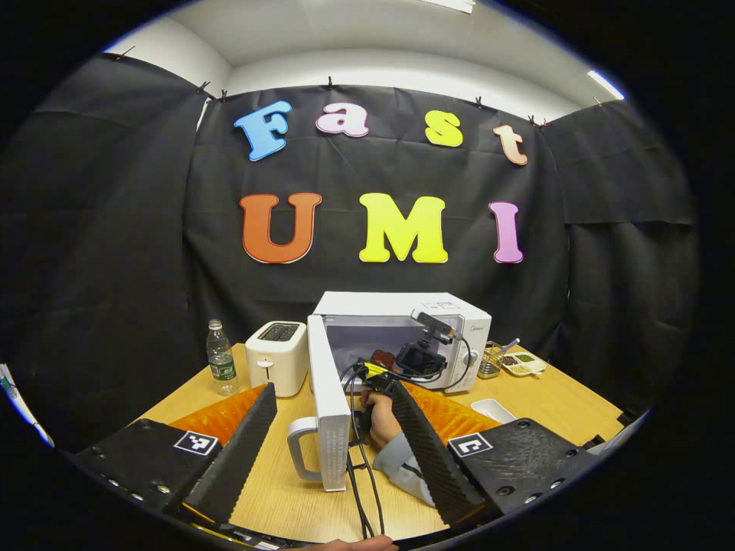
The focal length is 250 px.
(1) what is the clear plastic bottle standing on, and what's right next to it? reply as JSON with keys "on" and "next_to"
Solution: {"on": "wooden table", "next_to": "small white appliance with a dark top"}
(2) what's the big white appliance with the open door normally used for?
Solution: It's a microwave, normally used for heating up food.
(3) What depth does the camera see the microwave oven located at column 390, row 305 at in cm? Tell me briefly.
Solution: 58.8 centimeters from the camera.
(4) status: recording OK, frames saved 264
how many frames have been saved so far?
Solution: 264 frames
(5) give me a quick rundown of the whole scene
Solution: A fisheye view of a light wood table with kitchen items on it, in front of black curtains with colorful letters spelling "Fast UMI". A person's hand is reaching in by the open white appliance door, with black cables around it. Two dark gripper fingers frame the view at the bottom.
